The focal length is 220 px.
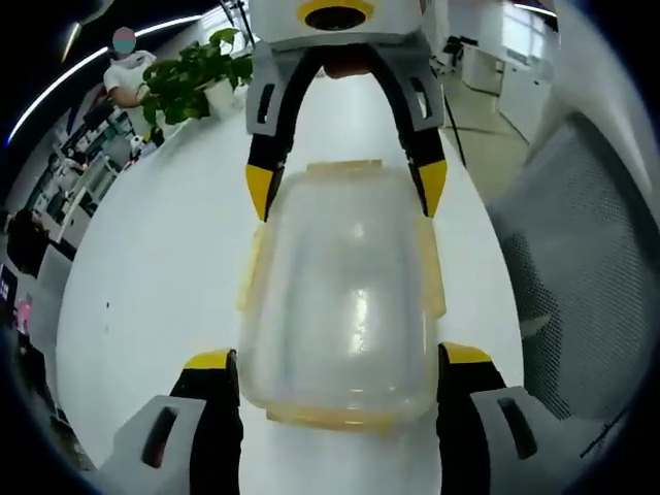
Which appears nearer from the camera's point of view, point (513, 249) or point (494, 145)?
point (513, 249)

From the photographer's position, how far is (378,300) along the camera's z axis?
189 mm

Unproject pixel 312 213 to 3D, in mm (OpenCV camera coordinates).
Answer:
(-24, -37, 231)

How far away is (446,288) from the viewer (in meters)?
0.178

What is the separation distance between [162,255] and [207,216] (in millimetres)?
96

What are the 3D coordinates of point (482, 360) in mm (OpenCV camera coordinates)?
(79, 61, 87)

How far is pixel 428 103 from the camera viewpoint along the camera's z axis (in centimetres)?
10.4

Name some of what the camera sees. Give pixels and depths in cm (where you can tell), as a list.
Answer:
- potted plant (192, 83)
- white table (155, 267): 24.0 cm
- end latch (347, 414)
- side latch (251, 269)
- container (340, 300): 19.5 cm
- mesh chair (576, 257)

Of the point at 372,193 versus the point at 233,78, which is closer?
the point at 372,193

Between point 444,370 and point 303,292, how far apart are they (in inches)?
5.63

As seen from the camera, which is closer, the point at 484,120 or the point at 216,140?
the point at 216,140

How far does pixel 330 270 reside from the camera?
0.681 feet

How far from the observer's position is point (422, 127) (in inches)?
4.48

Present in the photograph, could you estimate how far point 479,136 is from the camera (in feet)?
5.049

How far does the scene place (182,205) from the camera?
29.8 centimetres

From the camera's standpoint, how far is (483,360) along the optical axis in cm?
8.6

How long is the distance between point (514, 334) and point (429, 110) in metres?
0.200

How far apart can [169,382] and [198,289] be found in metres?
0.121
